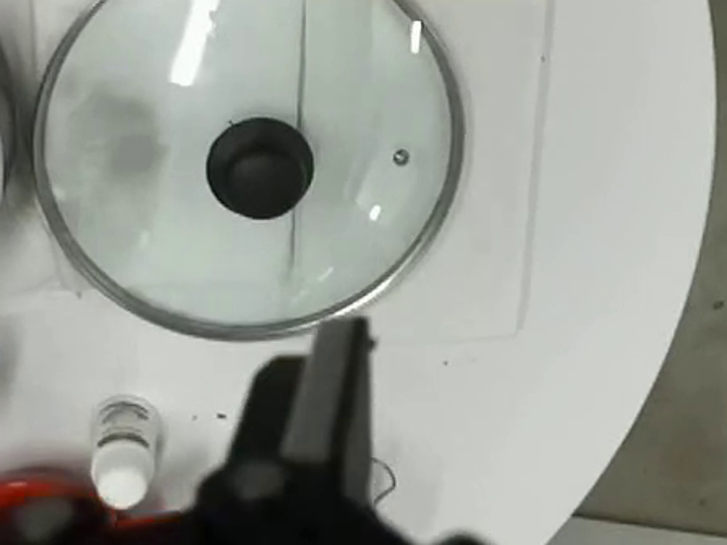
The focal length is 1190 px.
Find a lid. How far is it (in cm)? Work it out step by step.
Position in the image: (251, 109)
Edge pixels: (36, 138), (462, 138)
Size in the image = 462 - 36 = 426 px
True size ≈ 24.2 cm
Distance = focal length × true size / size in the image = 1190 × 24.2 / 426 = 67.6 cm
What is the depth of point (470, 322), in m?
0.767
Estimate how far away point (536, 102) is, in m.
0.714
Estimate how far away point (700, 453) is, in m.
1.688
